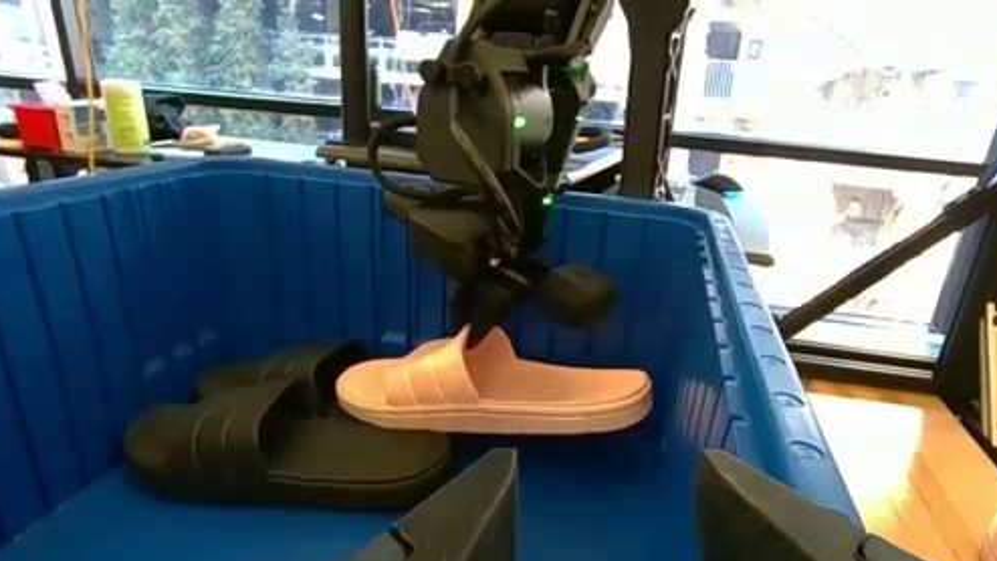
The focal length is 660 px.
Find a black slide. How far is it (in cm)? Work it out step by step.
Pixel: (245, 446)
Edges: (126, 436), (448, 449)
Apparent span = sqrt((448 - 126)**2 + (449 - 436)**2) = 322 px
Physical span ~ 23.5 cm
Distance from the camera = focal length * physical span / apparent span = 660 * 23.5 / 322 = 48.2 cm
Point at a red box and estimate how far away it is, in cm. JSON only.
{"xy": [39, 128], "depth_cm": 209.6}
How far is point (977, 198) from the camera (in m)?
0.65
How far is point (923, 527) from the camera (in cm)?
51.0
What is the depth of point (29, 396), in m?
0.41
